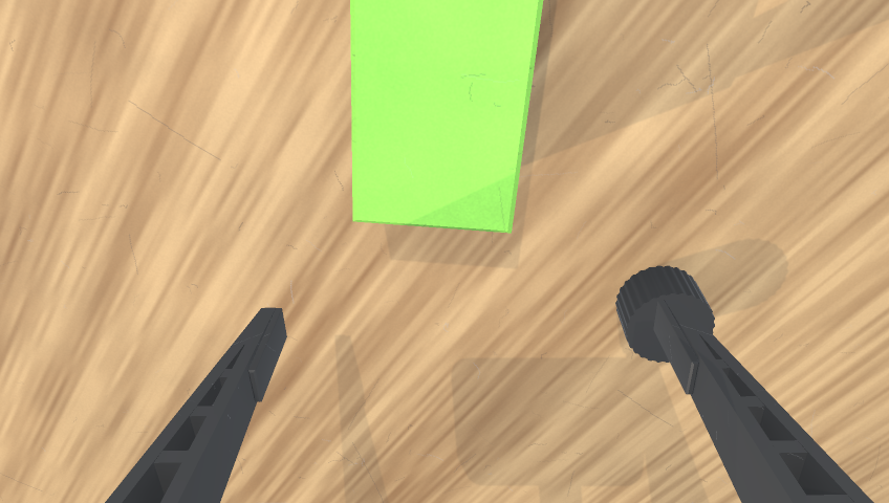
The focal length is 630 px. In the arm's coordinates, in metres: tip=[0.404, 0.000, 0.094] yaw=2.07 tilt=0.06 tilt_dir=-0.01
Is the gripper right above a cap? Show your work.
Cap: at (644, 304)
Spot straight below the gripper: (469, 221)
Offset right in the image ~ 0.059 m
Offset up in the image ~ -0.023 m
Image right, in the arm's axes = (cos(yaw), sin(yaw)) = (cos(2.07), sin(2.07)) = (-0.479, 0.878)
Image up, in the arm's axes = (-sin(yaw), cos(yaw)) = (-0.878, -0.479)
Move = offset right * image right + offset up * image up = 0.059 * (-0.479, 0.878) + (-0.023) * (-0.878, -0.479) = (-0.008, 0.063) m
New position = tip + move = (0.404, 0.000) + (-0.008, 0.063) = (0.396, 0.063) m
Distance to move = sqrt((-0.008)**2 + 0.063**2) = 0.064 m
Lined up (within 0.02 m)? 0.064 >= 0.02, so no
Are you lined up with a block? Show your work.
Block: at (440, 110)
Spot straight below the gripper: (469, 221)
Offset right in the image ~ -0.006 m
Offset up in the image ~ 0.054 m
Image right, in the arm's axes = (cos(yaw), sin(yaw)) = (cos(2.07), sin(2.07)) = (-0.479, 0.878)
Image up, in the arm's axes = (-sin(yaw), cos(yaw)) = (-0.878, -0.479)
Move = offset right * image right + offset up * image up = -0.006 * (-0.479, 0.878) + 0.054 * (-0.878, -0.479) = (-0.045, -0.031) m
New position = tip + move = (0.404, 0.000) + (-0.045, -0.031) = (0.359, -0.031) m
Distance to move = sqrt((-0.045)**2 + (-0.031)**2) = 0.055 m
Lined up (within 0.02 m)? 0.055 >= 0.02, so no
